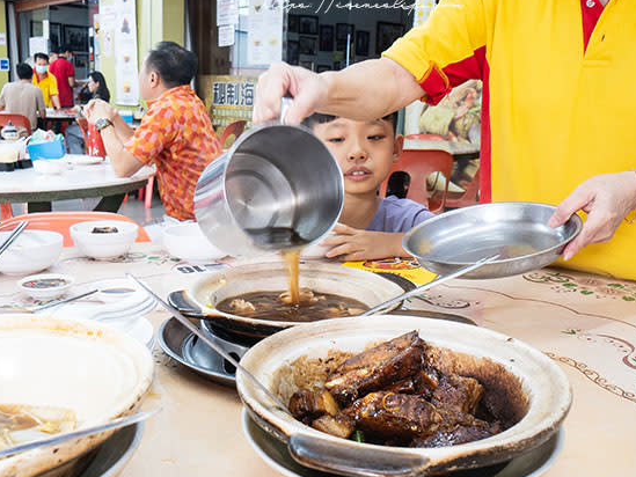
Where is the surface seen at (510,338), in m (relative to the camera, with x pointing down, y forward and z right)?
(0.13, 0.81, 0.25)

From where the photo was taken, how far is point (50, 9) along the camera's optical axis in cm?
1399

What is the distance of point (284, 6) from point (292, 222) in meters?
7.46

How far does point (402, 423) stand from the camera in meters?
0.65

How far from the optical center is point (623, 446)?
86 cm

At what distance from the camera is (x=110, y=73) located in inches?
413

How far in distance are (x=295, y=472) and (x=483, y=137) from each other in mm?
1684

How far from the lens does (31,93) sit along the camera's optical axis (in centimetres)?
982

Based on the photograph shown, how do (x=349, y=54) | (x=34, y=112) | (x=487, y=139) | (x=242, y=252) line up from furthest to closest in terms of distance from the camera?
1. (x=34, y=112)
2. (x=349, y=54)
3. (x=487, y=139)
4. (x=242, y=252)

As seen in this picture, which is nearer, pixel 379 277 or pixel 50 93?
pixel 379 277

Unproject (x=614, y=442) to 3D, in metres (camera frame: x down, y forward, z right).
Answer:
(0.29, 0.87, 0.41)

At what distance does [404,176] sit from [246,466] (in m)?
5.22

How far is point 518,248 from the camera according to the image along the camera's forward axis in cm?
147

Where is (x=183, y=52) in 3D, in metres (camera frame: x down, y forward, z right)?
(-1.26, 4.05, -0.92)

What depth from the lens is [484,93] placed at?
2024 millimetres

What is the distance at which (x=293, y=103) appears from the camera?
134 centimetres

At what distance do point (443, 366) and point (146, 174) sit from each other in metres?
3.54

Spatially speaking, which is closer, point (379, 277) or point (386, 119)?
point (379, 277)

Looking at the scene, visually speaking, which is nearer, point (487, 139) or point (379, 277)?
point (379, 277)

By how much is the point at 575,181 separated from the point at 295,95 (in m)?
0.92

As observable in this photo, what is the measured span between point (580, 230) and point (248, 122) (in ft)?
22.9

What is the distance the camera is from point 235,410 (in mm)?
894

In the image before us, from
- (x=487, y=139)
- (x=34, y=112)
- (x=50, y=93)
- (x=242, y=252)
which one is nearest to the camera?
(x=242, y=252)
